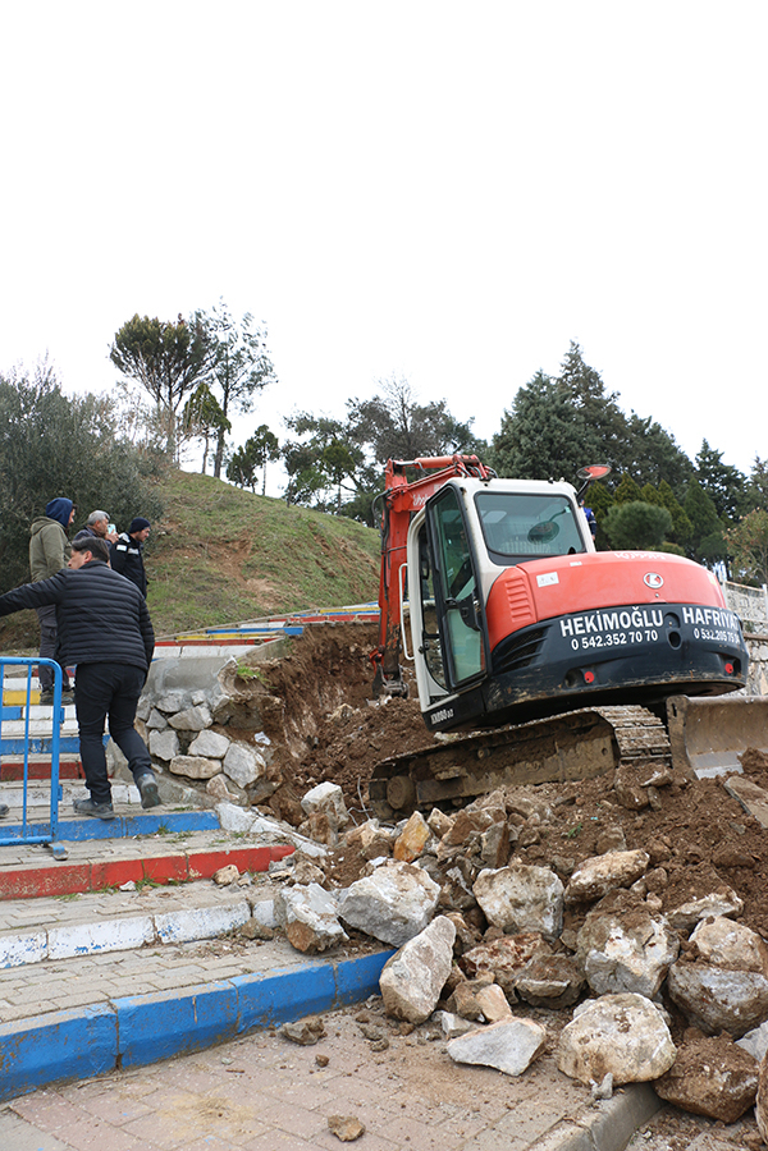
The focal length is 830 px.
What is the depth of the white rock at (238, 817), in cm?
626.2
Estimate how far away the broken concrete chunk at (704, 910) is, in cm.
360.4
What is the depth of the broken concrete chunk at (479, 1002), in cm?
341.6
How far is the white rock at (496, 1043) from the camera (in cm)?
313.3
